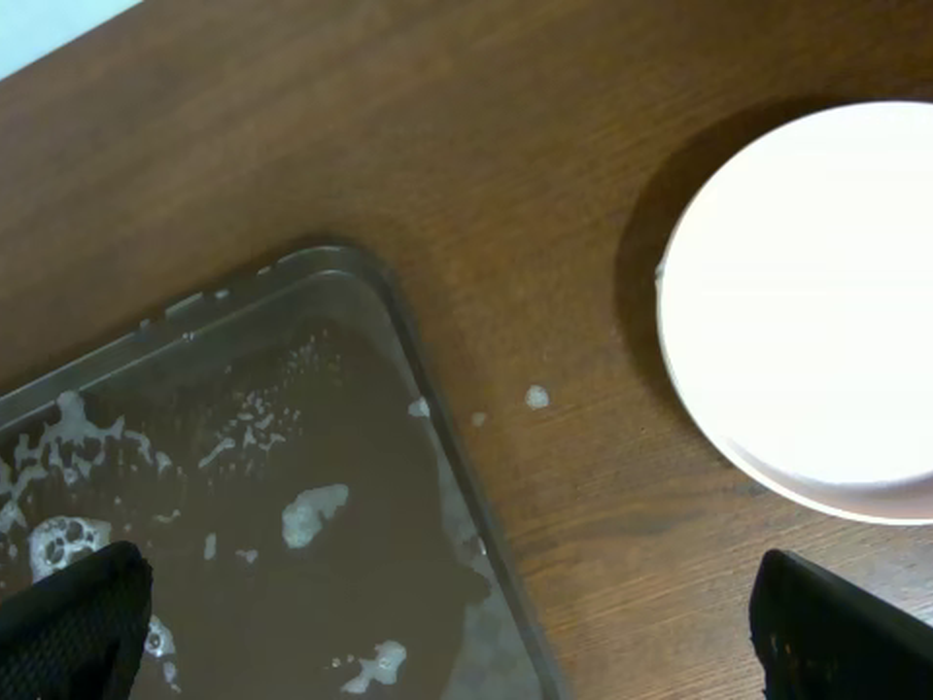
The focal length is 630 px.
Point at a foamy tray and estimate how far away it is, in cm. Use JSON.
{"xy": [409, 360], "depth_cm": 33.9}
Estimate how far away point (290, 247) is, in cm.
36.8
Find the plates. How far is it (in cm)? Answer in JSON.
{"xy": [862, 292], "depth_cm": 30.0}
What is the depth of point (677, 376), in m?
0.29
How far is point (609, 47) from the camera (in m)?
0.35
